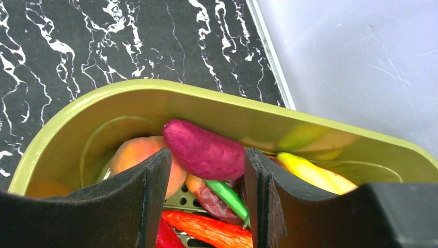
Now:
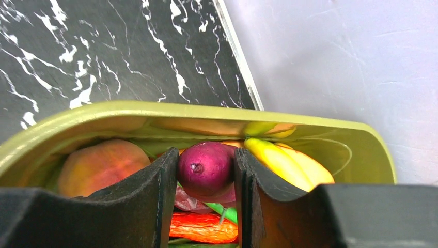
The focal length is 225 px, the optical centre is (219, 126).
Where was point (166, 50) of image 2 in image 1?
[214, 74]
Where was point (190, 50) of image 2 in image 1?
[236, 75]
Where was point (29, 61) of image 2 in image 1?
[111, 74]
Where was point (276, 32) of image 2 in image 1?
[318, 61]
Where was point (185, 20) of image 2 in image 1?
[233, 51]
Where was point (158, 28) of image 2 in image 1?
[210, 56]
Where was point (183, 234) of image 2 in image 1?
[208, 239]
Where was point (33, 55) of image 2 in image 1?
[115, 70]
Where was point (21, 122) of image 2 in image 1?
hidden
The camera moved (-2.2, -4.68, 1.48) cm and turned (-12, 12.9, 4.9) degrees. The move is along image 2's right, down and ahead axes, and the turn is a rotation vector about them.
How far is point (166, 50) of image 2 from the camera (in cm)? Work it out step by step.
In image 1: (214, 74)
Lens distortion: small
Corrected for the turn = (214, 74) rotated by (12, -12.9, -4.9) degrees = (152, 21)
Parallax in y = 21 - 50 = -29 px
Pixels from centre = 21 - 126 = -105 px
Depth = (focal length * move down - pixels from centre * move ahead) / parallax = (225 * (-4.68) - (-105) * 1.48) / (-29) = (-1053 - (-155.4)) / (-29) = -897.6 / (-29) = 31.0 cm
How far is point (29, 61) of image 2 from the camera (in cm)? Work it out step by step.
In image 1: (111, 74)
Lens distortion: small
Corrected for the turn = (111, 74) rotated by (12, -12.9, -4.9) degrees = (20, 22)
Parallax in y = 22 - 61 = -39 px
Pixels from centre = 22 - 126 = -104 px
Depth = (focal length * move down - pixels from centre * move ahead) / parallax = (225 * (-4.68) - (-104) * 1.48) / (-39) = (-1053 - (-153.92)) / (-39) = -899.08 / (-39) = 23.1 cm
